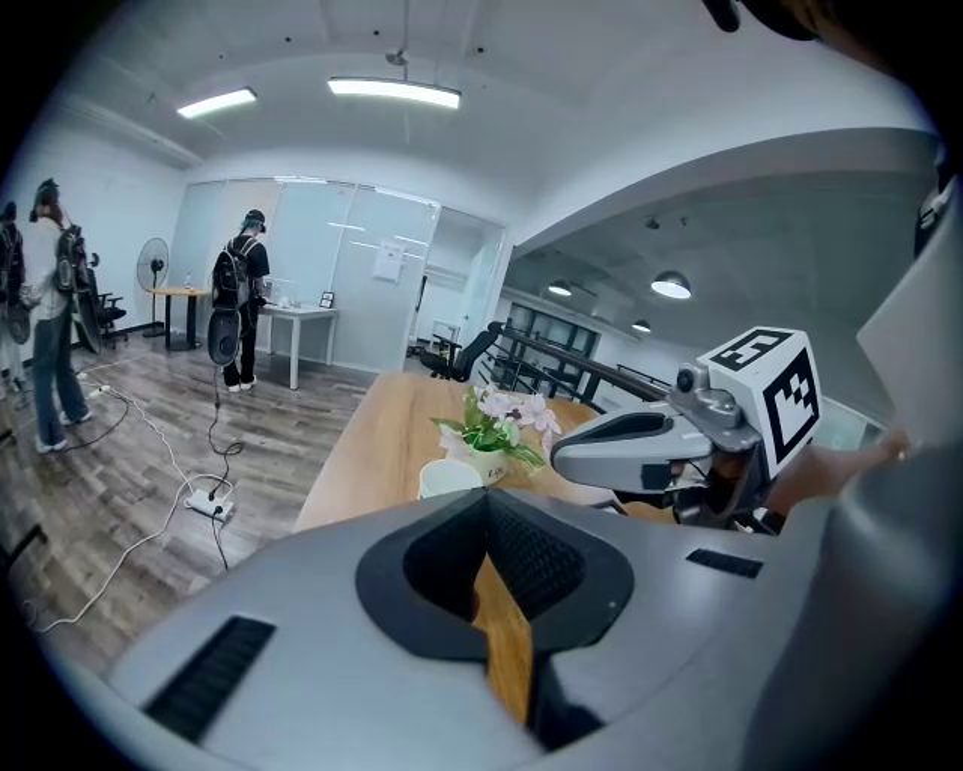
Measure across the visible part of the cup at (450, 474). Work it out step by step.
Real span ≈ 7.2 cm
Opposite edges: (420, 481), (475, 470)
Span in pixels = sqrt((475 - 420)^2 + (481 - 470)^2) = 56 px
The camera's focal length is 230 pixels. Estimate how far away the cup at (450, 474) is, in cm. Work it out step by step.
Depth = focal length * real span / span in pixels = 230 * 7.2 / 56 = 29.6 cm
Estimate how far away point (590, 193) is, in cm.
142.5
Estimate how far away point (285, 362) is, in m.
2.37
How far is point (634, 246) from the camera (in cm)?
292.6
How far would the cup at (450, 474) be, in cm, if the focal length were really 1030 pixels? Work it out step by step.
Depth = focal length * real span / span in pixels = 1030 * 7.2 / 56 = 132.4 cm
